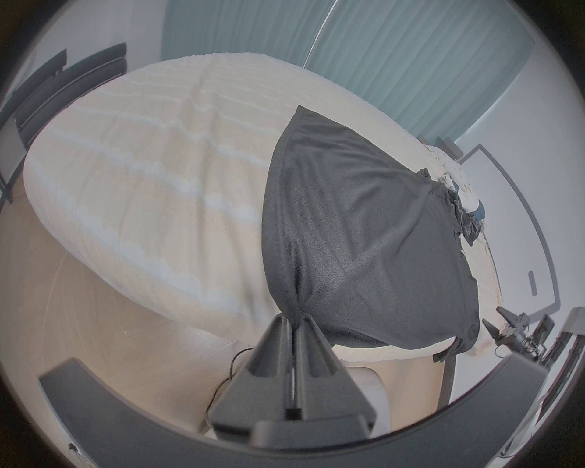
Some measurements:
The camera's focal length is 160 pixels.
Between the spot at pixel (277, 106) and the spot at pixel (327, 165), the one lying at greater depth is the spot at pixel (277, 106).
Checking the spot at pixel (232, 118) against the spot at pixel (168, 126), the one with less depth is the spot at pixel (168, 126).
The camera depth at the spot at pixel (245, 108) is 0.224m.
The estimated depth of the spot at pixel (219, 104) from the camera is 0.205m.
In camera coordinates, the spot at pixel (237, 97) has a depth of 0.236m.
